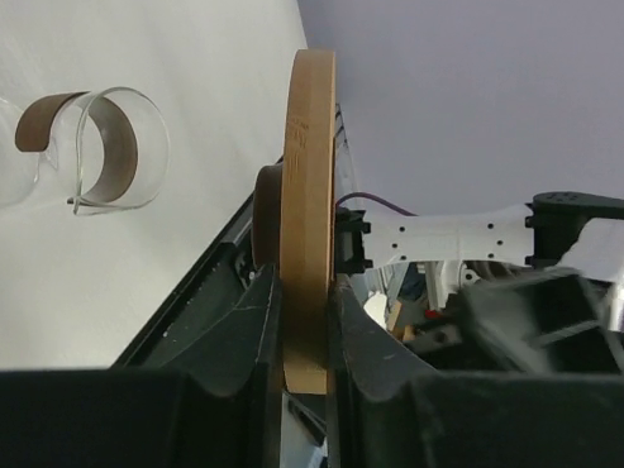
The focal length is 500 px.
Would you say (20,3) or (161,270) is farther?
(161,270)

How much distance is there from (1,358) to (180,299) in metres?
0.201

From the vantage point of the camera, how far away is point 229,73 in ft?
1.948

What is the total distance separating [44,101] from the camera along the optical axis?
28.5 cm

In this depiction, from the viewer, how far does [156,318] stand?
20.02 inches

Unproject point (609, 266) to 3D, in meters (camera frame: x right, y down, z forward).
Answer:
(0.253, 0.027, 0.424)

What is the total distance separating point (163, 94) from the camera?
49.5 centimetres

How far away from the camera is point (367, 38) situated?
0.789 meters

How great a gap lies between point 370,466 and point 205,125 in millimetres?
542

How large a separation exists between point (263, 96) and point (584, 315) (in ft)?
1.787

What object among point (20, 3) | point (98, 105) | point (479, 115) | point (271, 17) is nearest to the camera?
point (98, 105)

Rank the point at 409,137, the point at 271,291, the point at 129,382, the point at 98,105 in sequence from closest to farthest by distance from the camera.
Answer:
the point at 129,382
the point at 271,291
the point at 98,105
the point at 409,137

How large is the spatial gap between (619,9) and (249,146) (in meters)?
0.513

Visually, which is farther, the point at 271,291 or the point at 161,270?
the point at 161,270

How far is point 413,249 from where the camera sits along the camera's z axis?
598 mm

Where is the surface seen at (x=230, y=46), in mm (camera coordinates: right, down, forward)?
(-99, -229, 592)

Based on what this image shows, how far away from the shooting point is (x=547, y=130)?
772mm

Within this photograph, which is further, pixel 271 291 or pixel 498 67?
pixel 498 67

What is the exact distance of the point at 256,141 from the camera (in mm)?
660

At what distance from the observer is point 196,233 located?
1.838 feet

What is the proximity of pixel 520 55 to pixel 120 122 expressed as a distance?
630 millimetres

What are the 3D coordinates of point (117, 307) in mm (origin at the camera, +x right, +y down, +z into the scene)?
(-183, 69, 460)

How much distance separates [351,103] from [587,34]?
1.221 feet
